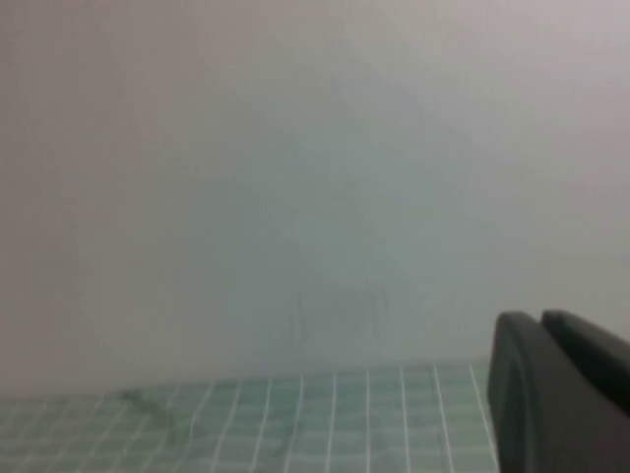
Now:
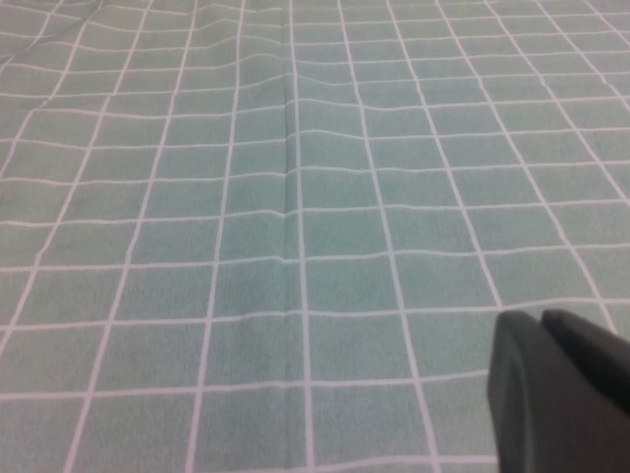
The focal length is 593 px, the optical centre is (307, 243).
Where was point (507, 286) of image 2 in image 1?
out of view
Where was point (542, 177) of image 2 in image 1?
out of view
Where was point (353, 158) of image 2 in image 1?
out of view
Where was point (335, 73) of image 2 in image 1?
out of view
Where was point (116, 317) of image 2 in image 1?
out of view
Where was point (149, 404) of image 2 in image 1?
out of view
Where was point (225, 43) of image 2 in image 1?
out of view
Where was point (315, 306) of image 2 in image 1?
out of view
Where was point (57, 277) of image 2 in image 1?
out of view
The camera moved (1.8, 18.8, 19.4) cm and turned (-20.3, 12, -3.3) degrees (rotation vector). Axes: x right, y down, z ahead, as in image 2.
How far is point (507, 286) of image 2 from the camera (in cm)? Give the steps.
Same point in image 1: out of view, so can't triangulate
Estimated depth ≈ 30.3 cm
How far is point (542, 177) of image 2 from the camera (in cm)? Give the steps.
Same point in image 1: out of view, so can't triangulate
Estimated depth ≈ 37.1 cm
